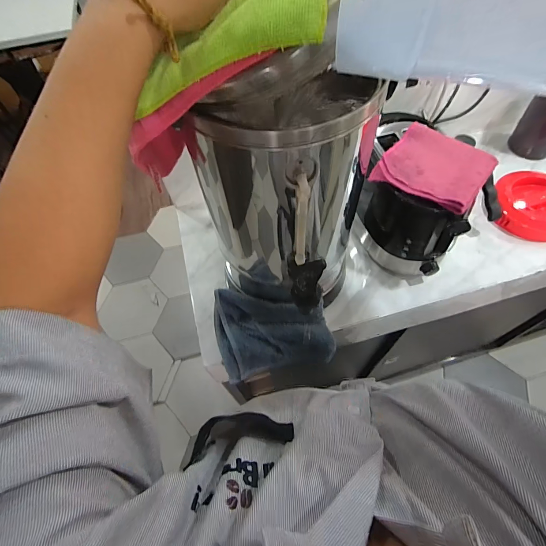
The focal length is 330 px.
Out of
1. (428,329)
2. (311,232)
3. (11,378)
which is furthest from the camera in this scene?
(428,329)

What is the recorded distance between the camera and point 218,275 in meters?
0.637

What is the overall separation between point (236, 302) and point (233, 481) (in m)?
0.339

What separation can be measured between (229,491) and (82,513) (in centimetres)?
9.2

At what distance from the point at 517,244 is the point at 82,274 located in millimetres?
738

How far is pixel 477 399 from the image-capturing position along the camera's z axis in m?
0.267

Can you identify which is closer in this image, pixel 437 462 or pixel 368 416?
pixel 437 462

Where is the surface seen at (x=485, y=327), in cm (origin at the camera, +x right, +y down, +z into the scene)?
(91.5, 23.5, 140.6)

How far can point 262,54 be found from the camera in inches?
8.46

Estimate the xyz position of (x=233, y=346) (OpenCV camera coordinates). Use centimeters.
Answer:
(-6.5, 12.2, 53.8)

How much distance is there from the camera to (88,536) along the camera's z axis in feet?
0.568

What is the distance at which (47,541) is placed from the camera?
6.48 inches

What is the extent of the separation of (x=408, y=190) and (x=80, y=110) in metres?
0.429

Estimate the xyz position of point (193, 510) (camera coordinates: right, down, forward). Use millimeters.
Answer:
(-56, 168, 230)

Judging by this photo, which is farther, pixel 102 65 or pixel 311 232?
pixel 311 232

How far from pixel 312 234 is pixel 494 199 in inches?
14.95

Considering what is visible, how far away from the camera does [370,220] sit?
2.058 ft

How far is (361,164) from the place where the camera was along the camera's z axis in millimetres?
369

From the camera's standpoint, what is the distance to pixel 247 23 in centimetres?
20.9

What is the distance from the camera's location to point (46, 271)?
0.215 m

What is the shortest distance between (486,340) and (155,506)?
5.199ft

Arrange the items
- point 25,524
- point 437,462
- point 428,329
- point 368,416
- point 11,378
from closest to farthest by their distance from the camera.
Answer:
1. point 25,524
2. point 11,378
3. point 437,462
4. point 368,416
5. point 428,329
